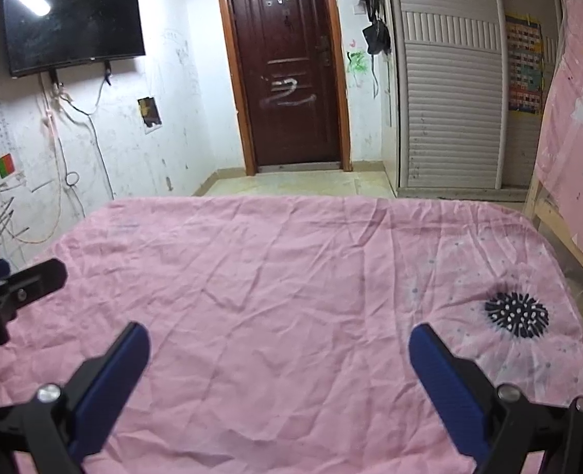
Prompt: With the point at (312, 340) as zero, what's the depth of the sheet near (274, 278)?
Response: The sheet near (274, 278) sits 2.3in further back.

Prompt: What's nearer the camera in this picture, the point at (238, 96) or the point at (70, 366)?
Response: The point at (70, 366) is in front.

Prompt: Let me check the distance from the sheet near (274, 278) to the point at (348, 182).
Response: roughly 88.7in

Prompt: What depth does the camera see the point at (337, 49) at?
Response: 83.2in from the camera.

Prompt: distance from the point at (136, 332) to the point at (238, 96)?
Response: Roughly 103.1in.

